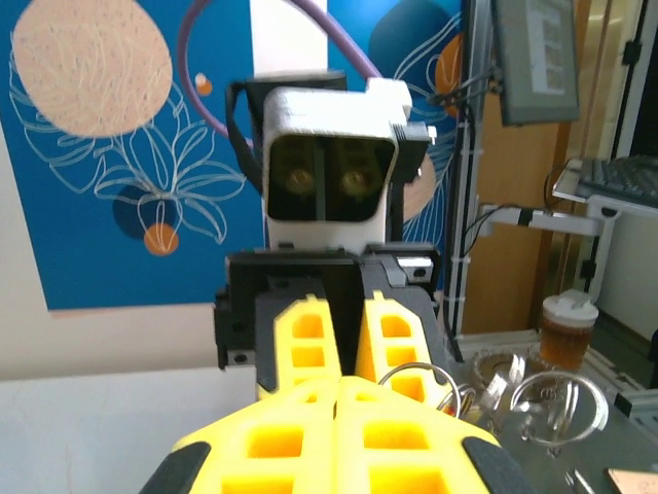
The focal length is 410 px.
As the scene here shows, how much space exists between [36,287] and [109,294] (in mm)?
131

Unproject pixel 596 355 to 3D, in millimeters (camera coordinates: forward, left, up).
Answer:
(815, -544, -222)

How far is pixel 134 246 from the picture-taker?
74.1 centimetres

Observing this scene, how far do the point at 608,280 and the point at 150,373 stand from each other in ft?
9.13

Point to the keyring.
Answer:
(421, 365)

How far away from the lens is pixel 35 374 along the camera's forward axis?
0.80 meters

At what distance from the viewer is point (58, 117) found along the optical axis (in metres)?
0.66

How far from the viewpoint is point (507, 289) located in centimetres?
108.4

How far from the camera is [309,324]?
0.14 metres

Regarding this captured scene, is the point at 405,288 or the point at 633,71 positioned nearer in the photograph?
the point at 405,288

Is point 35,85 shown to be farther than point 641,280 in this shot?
No

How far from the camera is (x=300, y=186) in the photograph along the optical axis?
0.14m

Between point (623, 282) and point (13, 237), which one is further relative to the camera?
point (623, 282)

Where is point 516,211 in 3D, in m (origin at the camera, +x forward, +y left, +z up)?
(0.721, -0.335, 0.062)

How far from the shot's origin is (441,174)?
75.9 centimetres

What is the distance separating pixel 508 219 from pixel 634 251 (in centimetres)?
220.4

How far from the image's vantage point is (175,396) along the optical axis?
0.72 metres

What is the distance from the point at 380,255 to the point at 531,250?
1.02 meters
